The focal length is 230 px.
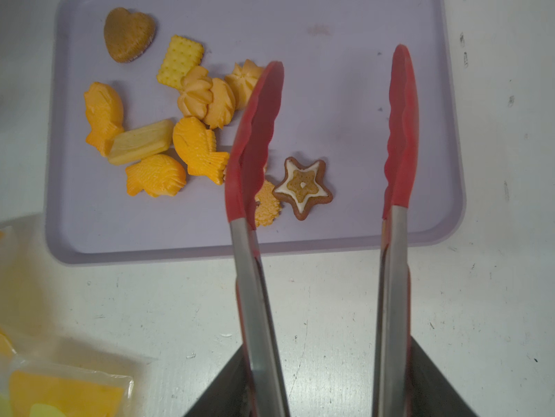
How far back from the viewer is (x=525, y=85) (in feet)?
0.602

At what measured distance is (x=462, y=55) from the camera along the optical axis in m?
0.200

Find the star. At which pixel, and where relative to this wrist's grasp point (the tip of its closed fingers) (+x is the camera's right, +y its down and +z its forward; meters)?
(302, 188), offset (0.007, -0.070, 0.115)

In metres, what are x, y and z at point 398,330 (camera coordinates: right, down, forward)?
(0.040, 0.037, 0.071)

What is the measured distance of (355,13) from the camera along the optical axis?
0.225 meters

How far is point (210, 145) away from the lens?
22.8 cm

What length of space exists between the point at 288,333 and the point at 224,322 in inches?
2.29

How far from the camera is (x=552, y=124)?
17.5 cm

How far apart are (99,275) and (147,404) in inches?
4.68

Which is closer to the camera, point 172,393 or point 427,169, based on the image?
point 427,169

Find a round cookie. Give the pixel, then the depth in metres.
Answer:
(270, 206), 0.213 metres

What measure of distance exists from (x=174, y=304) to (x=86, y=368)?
0.322 ft

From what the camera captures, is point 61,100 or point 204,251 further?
point 61,100

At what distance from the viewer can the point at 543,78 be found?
0.181 metres

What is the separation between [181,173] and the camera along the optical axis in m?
0.233

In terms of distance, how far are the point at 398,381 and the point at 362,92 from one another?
0.218m

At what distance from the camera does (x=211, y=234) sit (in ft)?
0.751

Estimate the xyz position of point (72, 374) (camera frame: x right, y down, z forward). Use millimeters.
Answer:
(-175, 134, 222)

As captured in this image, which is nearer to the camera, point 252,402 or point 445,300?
point 252,402
